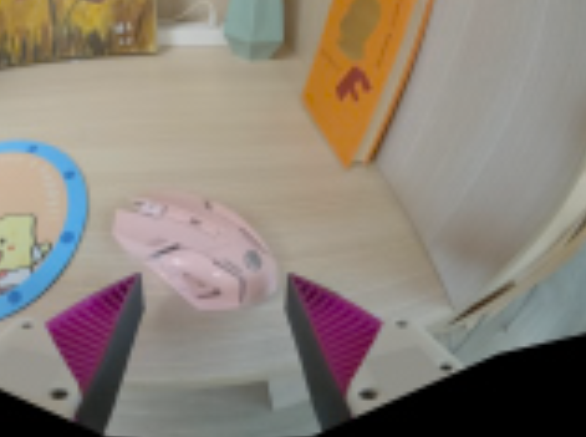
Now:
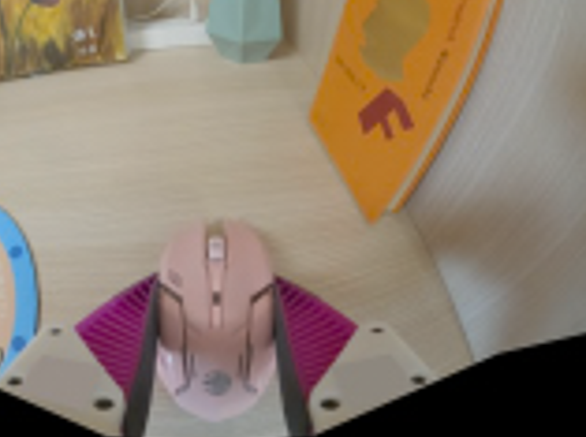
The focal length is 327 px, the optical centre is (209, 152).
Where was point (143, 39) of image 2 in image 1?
[170, 37]
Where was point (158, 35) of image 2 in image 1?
[183, 35]
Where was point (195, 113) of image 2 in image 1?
[213, 92]
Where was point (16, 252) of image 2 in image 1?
[70, 175]
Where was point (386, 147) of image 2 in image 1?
[354, 108]
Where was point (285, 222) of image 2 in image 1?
[280, 162]
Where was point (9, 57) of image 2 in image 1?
[56, 41]
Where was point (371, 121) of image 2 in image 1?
[344, 91]
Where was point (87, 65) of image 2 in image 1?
[123, 54]
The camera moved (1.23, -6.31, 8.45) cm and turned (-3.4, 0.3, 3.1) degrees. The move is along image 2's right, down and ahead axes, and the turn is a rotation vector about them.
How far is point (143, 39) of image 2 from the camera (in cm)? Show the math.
In image 1: (170, 37)
Lens distortion: too large to triangulate
Estimated depth: about 43.0 cm
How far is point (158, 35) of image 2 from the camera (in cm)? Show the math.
In image 1: (183, 35)
Lens distortion: too large to triangulate
Estimated depth: about 43.0 cm
